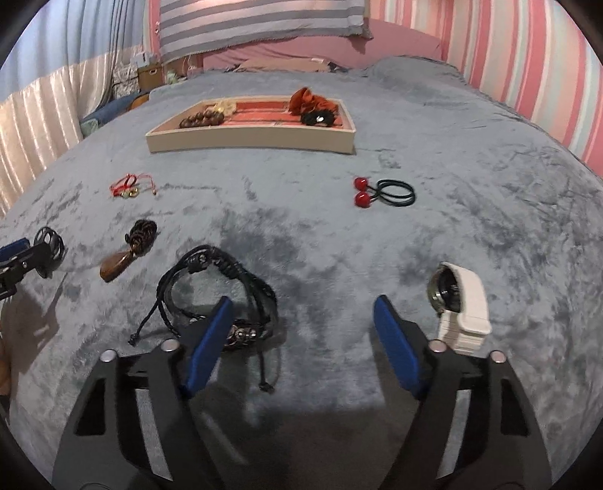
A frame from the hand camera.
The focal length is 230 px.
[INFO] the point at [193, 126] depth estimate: 365 millimeters.
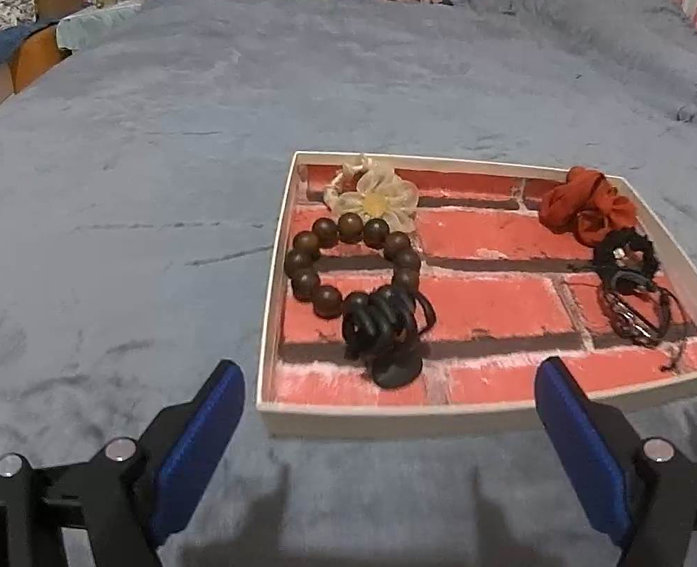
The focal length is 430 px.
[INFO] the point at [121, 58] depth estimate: 646 millimeters.
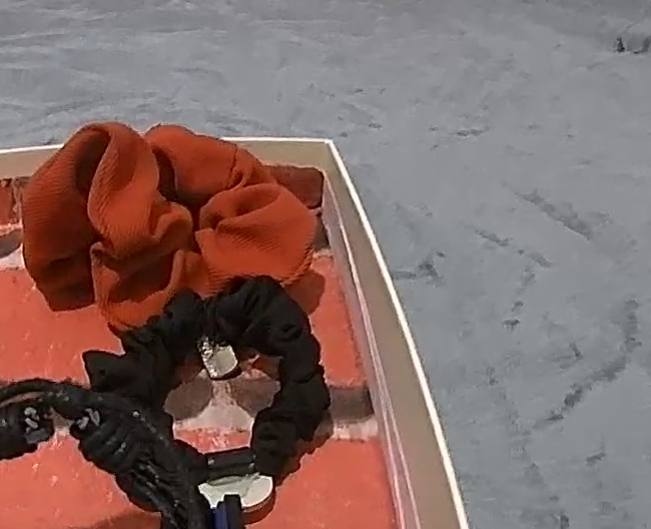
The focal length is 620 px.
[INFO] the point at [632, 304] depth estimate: 239 millimeters.
